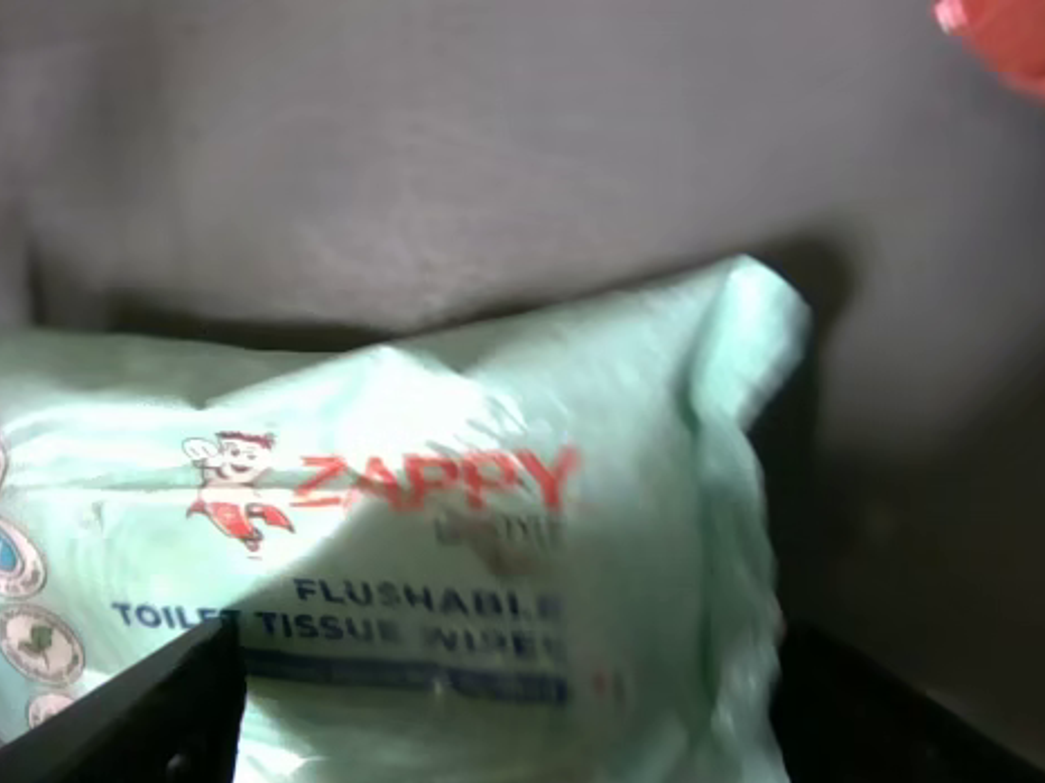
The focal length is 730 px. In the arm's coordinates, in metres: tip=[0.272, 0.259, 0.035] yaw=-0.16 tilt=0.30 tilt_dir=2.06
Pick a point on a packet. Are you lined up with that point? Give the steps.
Packet: at (458, 505)
Spot straight below the gripper: (494, 662)
Error right in the picture ≈ -0.002 m
Error up in the picture ≈ 0.026 m
Picture right, in the arm's axes = (cos(yaw), sin(yaw)) = (cos(-0.16), sin(-0.16)) = (0.987, -0.159)
Picture up, in the arm's axes = (-sin(yaw), cos(yaw)) = (0.159, 0.987)
Move = error right × picture right + error up × picture up = -0.002 × (0.987, -0.159) + 0.026 × (0.159, 0.987) = (0.002, 0.026) m
Target = tip + move = (0.272, 0.259) + (0.002, 0.026) = (0.274, 0.285) m
Distance to move = √(0.002² + 0.026²) = 0.026 m
Lined up (within 0.02 m)? 0.026 ≥ 0.02, so no
